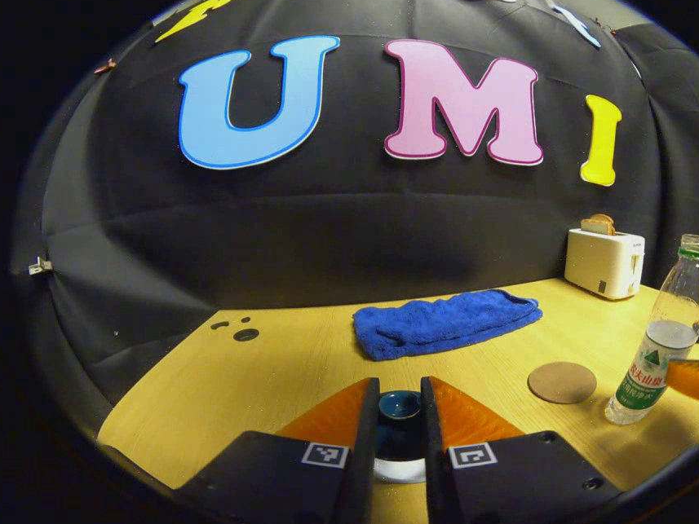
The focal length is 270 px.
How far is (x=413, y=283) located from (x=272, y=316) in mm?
330

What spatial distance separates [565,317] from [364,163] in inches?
19.29

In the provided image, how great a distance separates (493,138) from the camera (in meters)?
0.377

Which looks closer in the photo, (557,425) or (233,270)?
(557,425)

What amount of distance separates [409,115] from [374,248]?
28.9 centimetres

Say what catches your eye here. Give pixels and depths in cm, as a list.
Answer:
- lid (399, 406): 11.7 cm

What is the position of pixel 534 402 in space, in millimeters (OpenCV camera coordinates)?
(195, 183, 191)

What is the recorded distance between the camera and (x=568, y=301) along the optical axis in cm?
39.1

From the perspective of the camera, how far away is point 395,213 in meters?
0.454

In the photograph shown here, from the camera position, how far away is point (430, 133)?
0.387m

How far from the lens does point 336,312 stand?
0.562m

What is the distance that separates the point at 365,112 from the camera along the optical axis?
378mm

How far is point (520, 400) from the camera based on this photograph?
20.3cm

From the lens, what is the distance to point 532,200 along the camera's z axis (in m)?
0.422

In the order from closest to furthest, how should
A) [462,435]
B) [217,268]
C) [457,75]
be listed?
[462,435] → [457,75] → [217,268]

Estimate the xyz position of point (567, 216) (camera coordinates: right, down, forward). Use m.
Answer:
(0.490, -0.120, 0.426)

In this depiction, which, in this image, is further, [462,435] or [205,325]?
[205,325]

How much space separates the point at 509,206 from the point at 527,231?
0.085 metres
